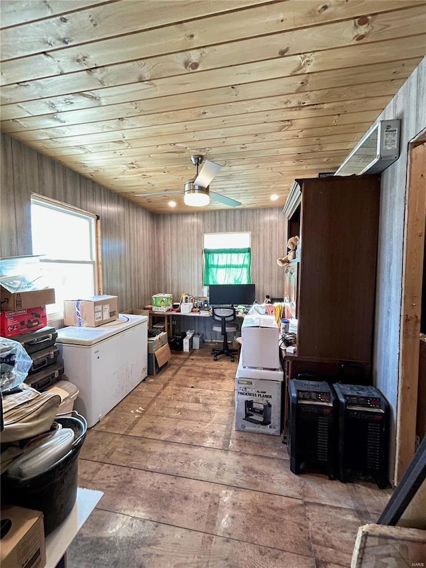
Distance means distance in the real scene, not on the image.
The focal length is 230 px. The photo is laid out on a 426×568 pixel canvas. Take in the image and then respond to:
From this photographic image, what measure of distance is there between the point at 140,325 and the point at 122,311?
2.81ft

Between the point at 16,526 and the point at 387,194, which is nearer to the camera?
the point at 16,526

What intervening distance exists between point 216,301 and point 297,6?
363cm

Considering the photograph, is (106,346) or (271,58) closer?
(271,58)

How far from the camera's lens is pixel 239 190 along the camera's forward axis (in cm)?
341

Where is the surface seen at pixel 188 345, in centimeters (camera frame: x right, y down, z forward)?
(-46, 113, 433)

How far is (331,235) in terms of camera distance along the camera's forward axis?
1.91 m

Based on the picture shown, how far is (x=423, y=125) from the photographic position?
131 cm

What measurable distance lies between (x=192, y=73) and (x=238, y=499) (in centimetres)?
265

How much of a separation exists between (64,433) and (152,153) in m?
2.32

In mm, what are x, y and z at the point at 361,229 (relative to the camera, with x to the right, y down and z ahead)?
(1186, -435, 1867)

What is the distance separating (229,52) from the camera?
1.22 meters

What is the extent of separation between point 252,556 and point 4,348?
5.81 feet

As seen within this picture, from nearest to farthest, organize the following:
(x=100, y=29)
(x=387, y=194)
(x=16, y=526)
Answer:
(x=16, y=526) < (x=100, y=29) < (x=387, y=194)

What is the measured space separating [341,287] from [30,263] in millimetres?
2679

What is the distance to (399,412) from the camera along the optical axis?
1.50 metres

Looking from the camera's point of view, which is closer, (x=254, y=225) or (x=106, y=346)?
(x=106, y=346)

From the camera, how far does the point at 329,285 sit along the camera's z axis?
75.5 inches

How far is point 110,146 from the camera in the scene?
7.09ft

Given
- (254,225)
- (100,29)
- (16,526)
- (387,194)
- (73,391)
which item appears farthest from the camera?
(254,225)

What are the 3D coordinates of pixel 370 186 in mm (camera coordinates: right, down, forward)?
(1236, -763, 1839)

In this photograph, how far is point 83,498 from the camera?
0.92 m

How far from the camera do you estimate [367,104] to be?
1.62 m
